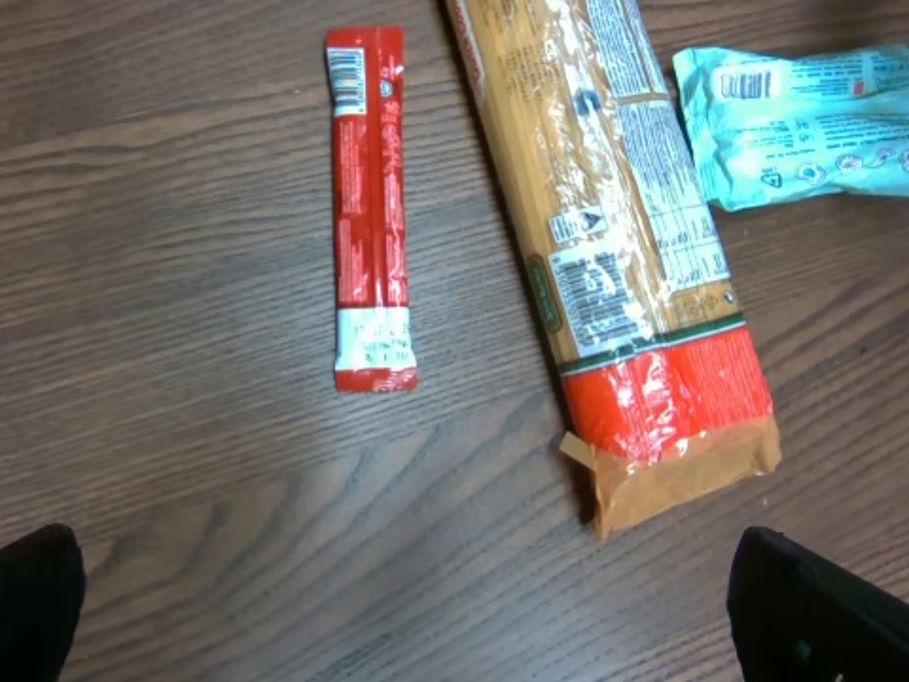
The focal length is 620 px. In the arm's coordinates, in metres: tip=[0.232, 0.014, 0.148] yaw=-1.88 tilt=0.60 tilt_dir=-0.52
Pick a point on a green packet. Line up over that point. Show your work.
Green packet: at (809, 125)
Going straight down, the gripper lands at: (338, 473)
Gap right in the image: about 0.203 m
Gap up in the image: about 0.153 m
Image right, in the arm's axes = (cos(yaw), sin(yaw)) = (cos(-1.88), sin(-1.88)) = (-0.304, -0.953)
Image up, in the arm's axes = (-sin(yaw), cos(yaw)) = (0.953, -0.304)
Move = gap right * image right + gap up * image up = 0.203 * (-0.304, -0.953) + 0.153 * (0.953, -0.304) = (0.084, -0.240) m
New position = tip + move = (0.232, 0.014) + (0.084, -0.240) = (0.316, -0.226) m
Distance to move = sqrt(0.084^2 + (-0.240)^2) = 0.254 m
Lined up before moving (within 0.02 m)? 0.254 >= 0.02, so no
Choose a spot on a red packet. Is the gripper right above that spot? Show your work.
Red packet: at (377, 362)
Going straight down, the gripper lands at: (338, 473)
Gap right in the image: about 0.014 m
Gap up in the image: about 0.044 m
Image right, in the arm's axes = (cos(yaw), sin(yaw)) = (cos(-1.88), sin(-1.88)) = (-0.304, -0.953)
Image up, in the arm's axes = (-sin(yaw), cos(yaw)) = (0.953, -0.304)
Move = gap right * image right + gap up * image up = 0.014 * (-0.304, -0.953) + 0.044 * (0.953, -0.304) = (0.038, -0.027) m
New position = tip + move = (0.232, 0.014) + (0.038, -0.027) = (0.270, -0.013) m
Distance to move = sqrt(0.038^2 + (-0.027)^2) = 0.047 m
Lined up (within 0.02 m)? 0.047 >= 0.02, so no
